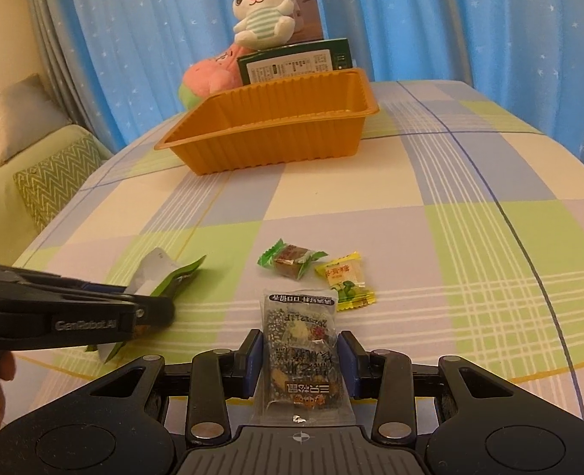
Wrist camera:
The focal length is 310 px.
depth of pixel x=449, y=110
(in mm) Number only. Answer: 465
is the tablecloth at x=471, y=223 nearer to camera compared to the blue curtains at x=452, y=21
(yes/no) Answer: Yes.
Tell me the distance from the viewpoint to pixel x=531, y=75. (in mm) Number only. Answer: 582
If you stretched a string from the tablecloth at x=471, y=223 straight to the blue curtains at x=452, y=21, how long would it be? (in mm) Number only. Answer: 657
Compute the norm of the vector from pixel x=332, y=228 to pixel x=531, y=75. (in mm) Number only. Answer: 791
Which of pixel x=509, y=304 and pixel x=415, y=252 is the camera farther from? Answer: pixel x=415, y=252
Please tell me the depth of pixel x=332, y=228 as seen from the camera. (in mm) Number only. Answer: 268
